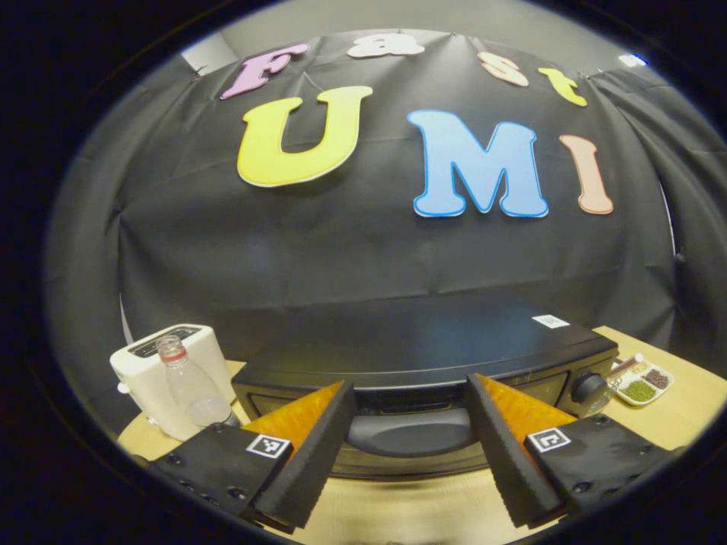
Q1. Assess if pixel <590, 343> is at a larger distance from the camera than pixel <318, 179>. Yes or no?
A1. No

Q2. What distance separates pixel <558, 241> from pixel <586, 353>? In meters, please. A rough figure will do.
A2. 0.48 m

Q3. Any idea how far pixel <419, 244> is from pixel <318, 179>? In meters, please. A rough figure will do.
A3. 0.26 m

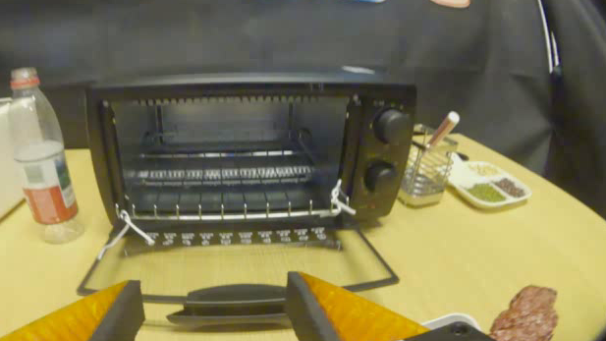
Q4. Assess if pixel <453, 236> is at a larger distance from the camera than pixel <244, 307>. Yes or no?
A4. Yes

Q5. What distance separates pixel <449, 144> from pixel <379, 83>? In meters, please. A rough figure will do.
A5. 0.19 m

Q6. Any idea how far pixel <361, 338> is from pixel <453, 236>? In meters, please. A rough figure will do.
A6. 0.36 m

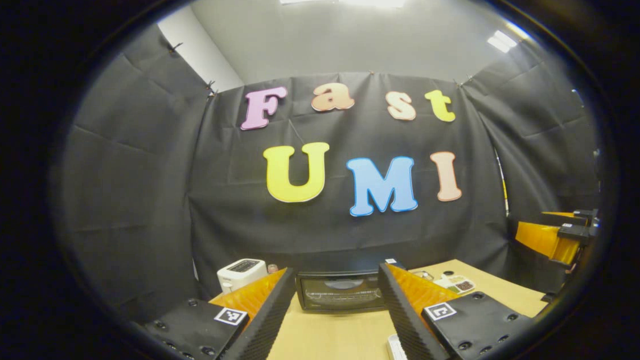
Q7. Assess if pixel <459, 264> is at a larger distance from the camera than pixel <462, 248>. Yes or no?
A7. No

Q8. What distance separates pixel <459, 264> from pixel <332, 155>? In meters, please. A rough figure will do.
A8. 0.98 m

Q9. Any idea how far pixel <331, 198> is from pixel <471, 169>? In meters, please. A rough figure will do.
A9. 0.95 m

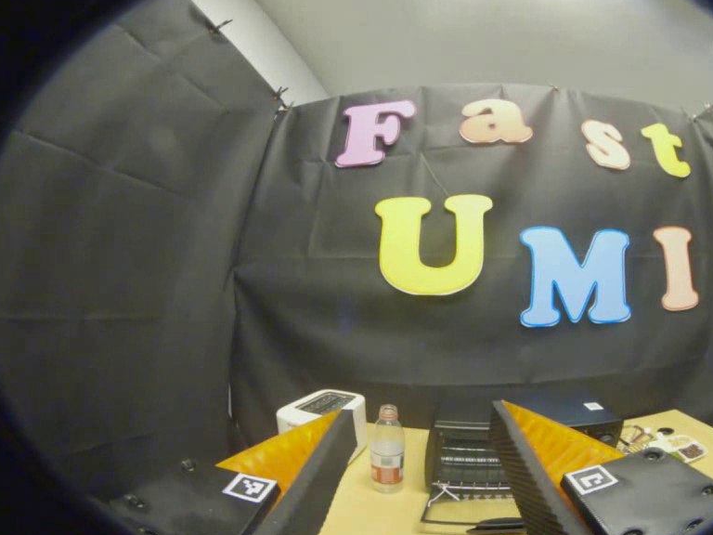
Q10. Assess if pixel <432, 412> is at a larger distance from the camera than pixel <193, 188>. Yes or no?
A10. No

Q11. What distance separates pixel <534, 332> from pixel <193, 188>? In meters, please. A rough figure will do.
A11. 1.16 m

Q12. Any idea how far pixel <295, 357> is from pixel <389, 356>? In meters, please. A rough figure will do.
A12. 0.31 m

